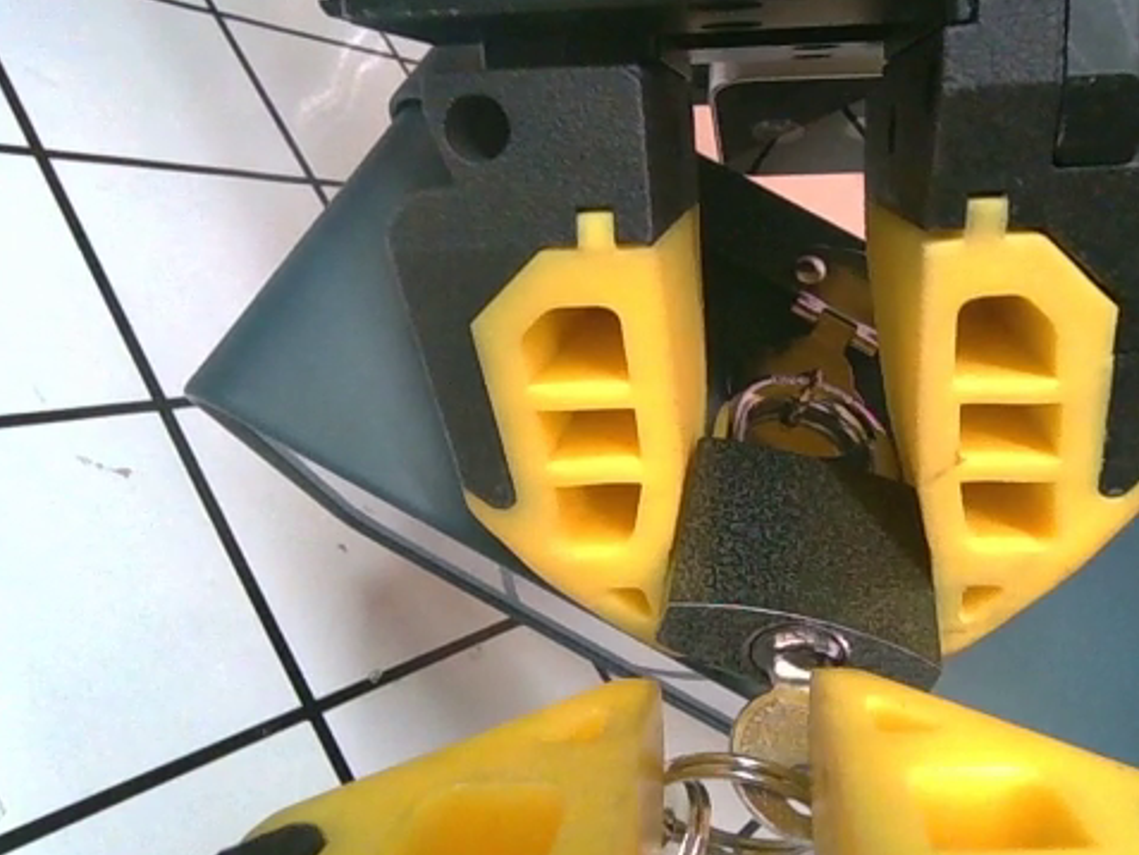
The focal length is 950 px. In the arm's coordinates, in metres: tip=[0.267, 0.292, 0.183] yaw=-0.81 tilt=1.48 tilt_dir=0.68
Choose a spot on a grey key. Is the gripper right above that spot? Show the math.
Grey key: at (779, 708)
Spot straight below the gripper: below the image
Gap right in the image ≈ 0.007 m
Gap up in the image ≈ 0.006 m
Image right, in the arm's axes = (cos(yaw), sin(yaw)) = (cos(-0.81), sin(-0.81)) = (0.689, -0.724)
Image up, in the arm's axes = (-sin(yaw), cos(yaw)) = (0.724, 0.689)
Move = gap right × image right + gap up × image up = 0.007 × (0.689, -0.724) + 0.006 × (0.724, 0.689) = (0.009, -0.001) m
Goal = tip + move = (0.267, 0.292) + (0.009, -0.001) = (0.276, 0.291) m
Length of the move = √(0.009² + (-0.001)²) = 0.009 m
Lined up (within 0.02 m)? 0.009 < 0.02, so yes
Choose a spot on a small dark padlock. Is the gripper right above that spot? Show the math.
Small dark padlock: at (803, 552)
Spot straight below the gripper: below the image
Gap right in the image ≈ 0.003 m
Gap up in the image ≈ 0.019 m
Image right, in the arm's axes = (cos(yaw), sin(yaw)) = (cos(-0.81), sin(-0.81)) = (0.689, -0.724)
Image up, in the arm's axes = (-sin(yaw), cos(yaw)) = (0.724, 0.689)
Move = gap right × image right + gap up × image up = 0.003 × (0.689, -0.724) + 0.019 × (0.724, 0.689) = (0.016, 0.011) m
Goal = tip + move = (0.267, 0.292) + (0.016, 0.011) = (0.283, 0.303) m
Length of the move = √(0.016² + 0.011²) = 0.019 m
Lined up (within 0.02 m)? 0.019 < 0.02, so yes
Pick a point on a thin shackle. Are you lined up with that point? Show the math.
Thin shackle: at (786, 409)
Spot straight below the gripper: below the image
Gap right in the image ≈ 0.002 m
Gap up in the image ≈ 0.045 m
Image right, in the arm's axes = (cos(yaw), sin(yaw)) = (cos(-0.81), sin(-0.81)) = (0.689, -0.724)
Image up, in the arm's axes = (-sin(yaw), cos(yaw)) = (0.724, 0.689)
Move = gap right × image right + gap up × image up = 0.002 × (0.689, -0.724) + 0.045 × (0.724, 0.689) = (0.034, 0.030) m
Goal = tip + move = (0.267, 0.292) + (0.034, 0.030) = (0.301, 0.322) m
Length of the move = √(0.034² + 0.030²) = 0.045 m
Lined up (within 0.02 m)? 0.045 ≥ 0.02, so no
